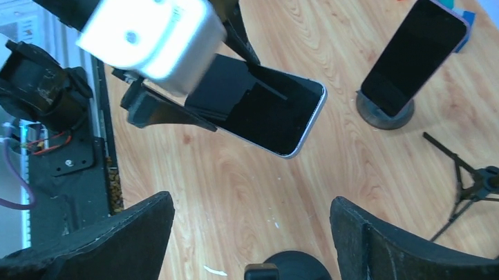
Measured left/right from the fingertips, the small tripod at pixel (492, 179) sits 286 mm right.
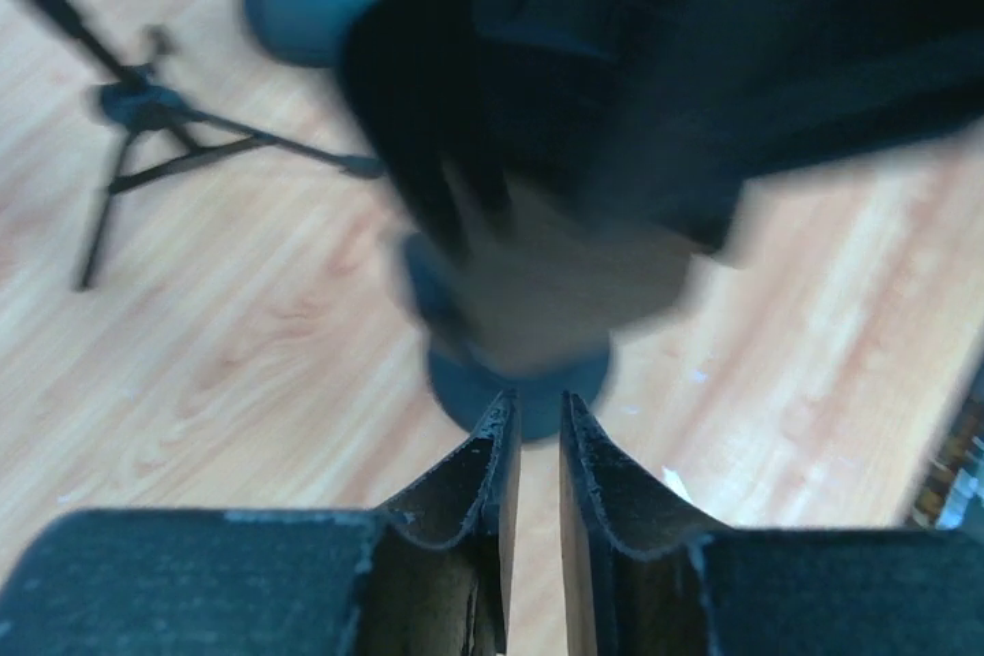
Measured left/right from the fingertips, the tripod at pixel (146, 108) sits 216 mm left.
